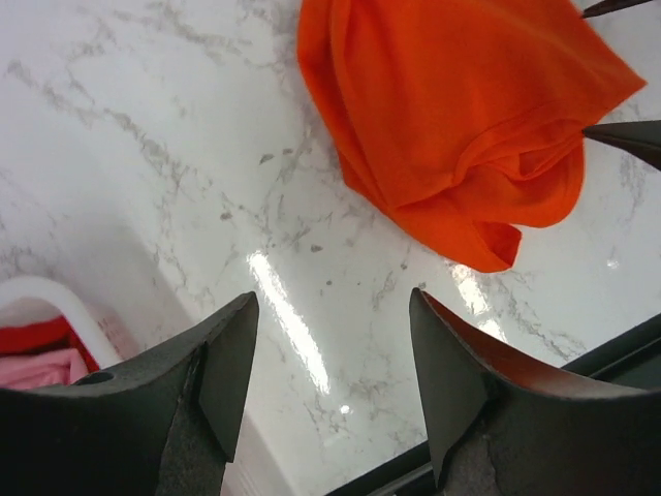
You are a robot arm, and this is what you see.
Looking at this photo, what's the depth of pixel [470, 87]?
roughly 13.1 in

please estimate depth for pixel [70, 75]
roughly 13.5 in

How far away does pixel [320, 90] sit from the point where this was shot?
roughly 13.0 in

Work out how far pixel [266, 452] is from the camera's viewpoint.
roughly 15.1 in

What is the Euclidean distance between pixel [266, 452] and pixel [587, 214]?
roughly 15.0 in

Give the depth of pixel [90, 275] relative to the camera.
roughly 14.1 in

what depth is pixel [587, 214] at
roughly 15.1 in

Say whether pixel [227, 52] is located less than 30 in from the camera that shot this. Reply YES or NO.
YES

